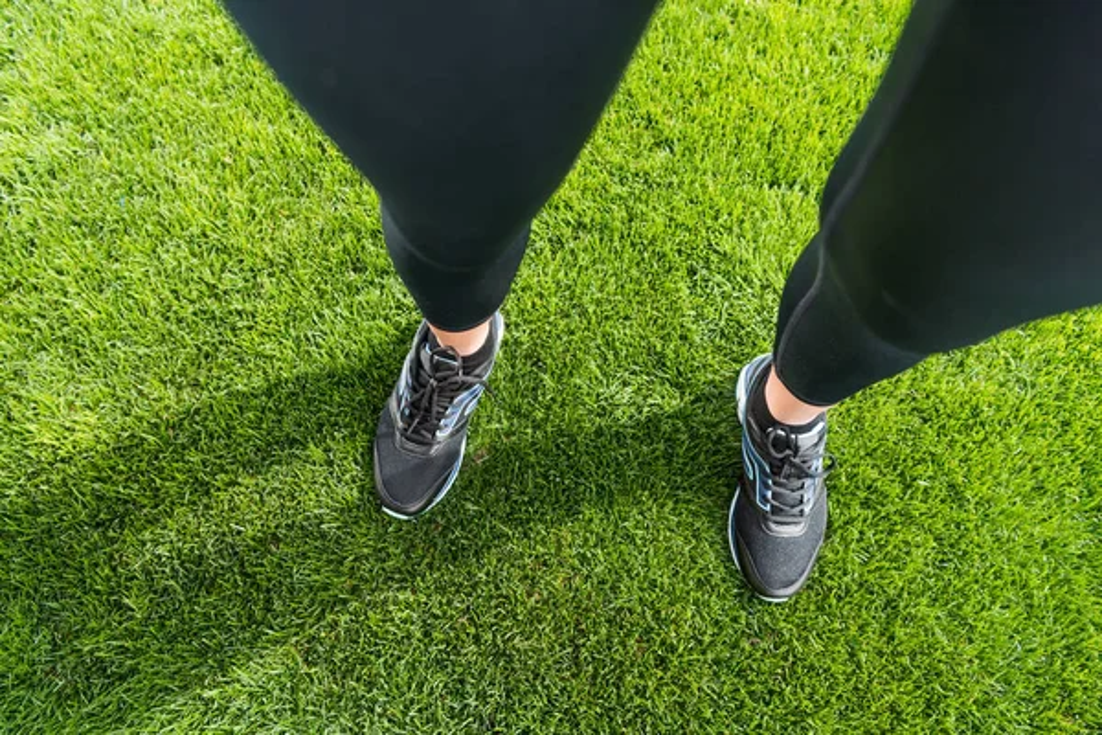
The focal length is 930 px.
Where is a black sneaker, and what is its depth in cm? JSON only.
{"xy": [777, 497], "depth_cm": 95.5}
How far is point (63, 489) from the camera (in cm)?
96.2
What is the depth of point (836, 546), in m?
0.986
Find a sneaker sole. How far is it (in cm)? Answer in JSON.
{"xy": [739, 489], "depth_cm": 99.7}
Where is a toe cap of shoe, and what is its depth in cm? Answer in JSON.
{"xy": [410, 471], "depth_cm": 95.5}
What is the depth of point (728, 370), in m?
1.066
